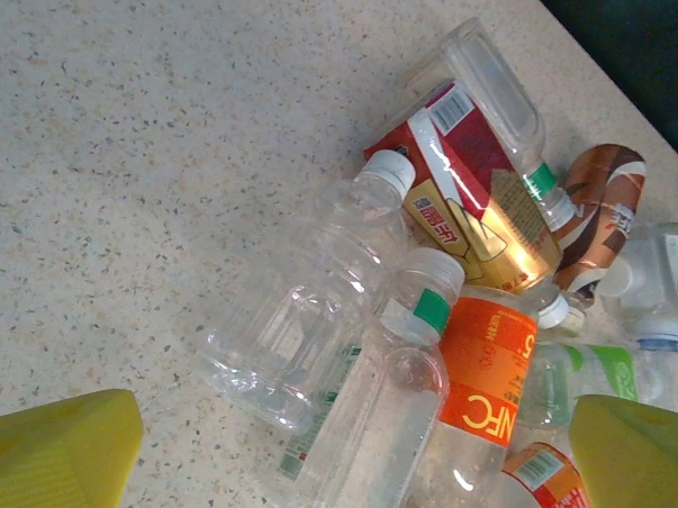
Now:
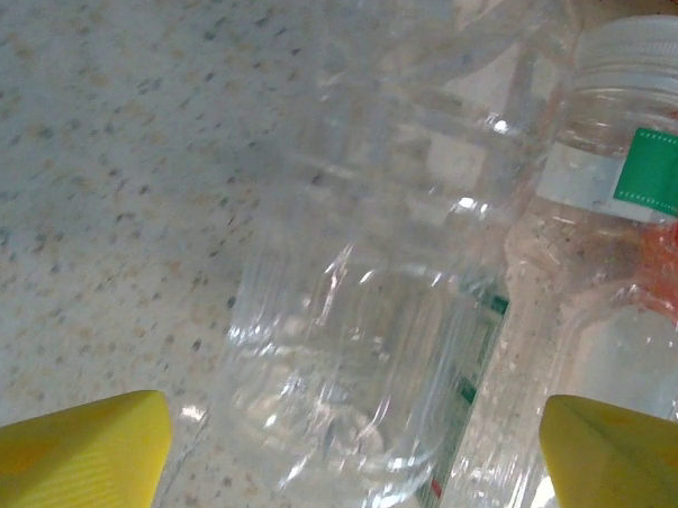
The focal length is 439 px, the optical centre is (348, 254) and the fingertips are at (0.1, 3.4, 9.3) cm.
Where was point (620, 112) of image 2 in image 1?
[419, 281]
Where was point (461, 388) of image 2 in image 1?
[328, 396]
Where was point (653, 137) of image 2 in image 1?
[431, 293]
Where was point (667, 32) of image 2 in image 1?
[439, 256]
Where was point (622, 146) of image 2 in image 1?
[419, 294]
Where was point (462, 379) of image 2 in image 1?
[329, 391]
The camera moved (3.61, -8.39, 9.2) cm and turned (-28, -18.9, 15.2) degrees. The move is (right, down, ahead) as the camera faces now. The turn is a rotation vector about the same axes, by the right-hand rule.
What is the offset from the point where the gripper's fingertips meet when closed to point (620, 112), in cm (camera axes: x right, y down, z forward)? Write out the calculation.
In image 1: (419, 281)
Lens distortion: small
Corrected for the turn = (419, 281) rotated by (28, 18.9, -15.2) degrees = (575, -6)
Disparity in y = -6 - 112 = -118 px
Pixels from centre = -6 - 254 = -260 px
Depth = (focal length * move down - pixels from centre * move ahead) / disparity = (439 * (-8.39) - (-260) * 9.2) / (-118) = (-3683.21 - (-2392)) / (-118) = -1291.21 / (-118) = 10.9 cm
Right of the camera = (x - centre x) * depth / focal length = (620 - 348) * 10.9 / 439 = 6.8 cm
Down from the camera = (y - centre y) * depth / focal length = (112 - 254) * 10.9 / 439 = -3.5 cm
Offset = (right, down, depth) - fingertips = (6.8, -3.5, 10.9) - (0.1, 3.4, 9.3) = (6.7, -6.9, 1.6) cm
Is that point where the fingertips would close? no
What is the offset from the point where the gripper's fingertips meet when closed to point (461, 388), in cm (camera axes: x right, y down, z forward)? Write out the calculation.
In image 1: (328, 396)
Lens distortion: small
Corrected for the turn = (328, 396) rotated by (28, 18.9, -15.2) degrees = (486, 158)
Disparity in y = 158 - 388 = -230 px
Pixels from centre = 158 - 254 = -96 px
Depth = (focal length * move down - pixels from centre * move ahead) / disparity = (439 * (-8.39) - (-96) * 9.2) / (-230) = (-3683.21 - (-883.2)) / (-230) = -2800.01 / (-230) = 12.2 cm
Right of the camera = (x - centre x) * depth / focal length = (461 - 348) * 12.2 / 439 = 3.1 cm
Down from the camera = (y - centre y) * depth / focal length = (388 - 254) * 12.2 / 439 = 3.7 cm
Offset = (right, down, depth) - fingertips = (3.1, 3.7, 12.2) - (0.1, 3.4, 9.3) = (3.0, 0.3, 2.9) cm
Is that point where the fingertips would close? no
